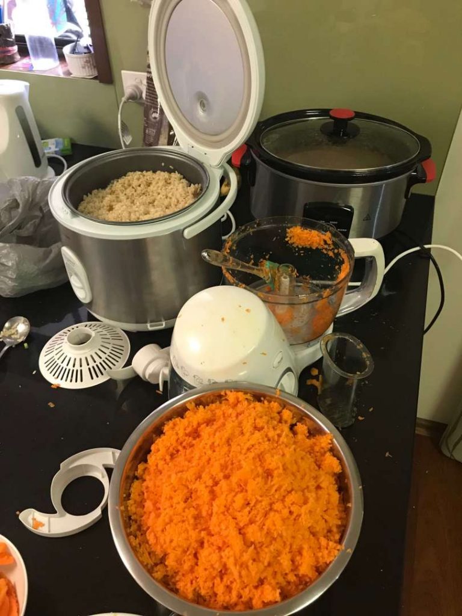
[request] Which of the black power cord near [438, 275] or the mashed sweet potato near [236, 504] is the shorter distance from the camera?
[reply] the mashed sweet potato
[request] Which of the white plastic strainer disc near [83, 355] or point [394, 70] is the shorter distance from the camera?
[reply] the white plastic strainer disc near [83, 355]
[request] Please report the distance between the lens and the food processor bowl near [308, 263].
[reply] 104.6 cm
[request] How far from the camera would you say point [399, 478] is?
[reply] 86.5 cm
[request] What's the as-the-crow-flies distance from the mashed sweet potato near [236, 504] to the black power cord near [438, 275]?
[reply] 62.4 cm
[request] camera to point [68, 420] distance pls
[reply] 94.1 cm
